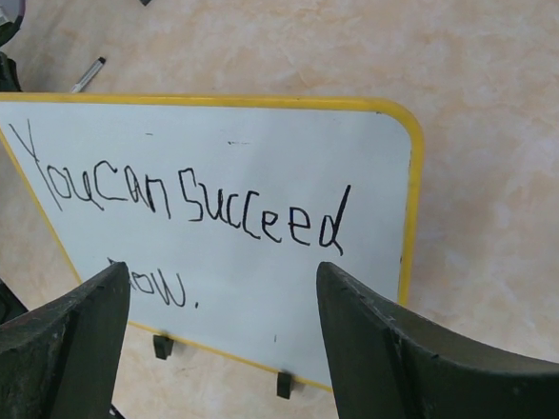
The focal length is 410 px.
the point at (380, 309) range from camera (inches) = 3.9
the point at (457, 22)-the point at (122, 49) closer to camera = point at (457, 22)
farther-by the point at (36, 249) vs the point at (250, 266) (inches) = 9.7
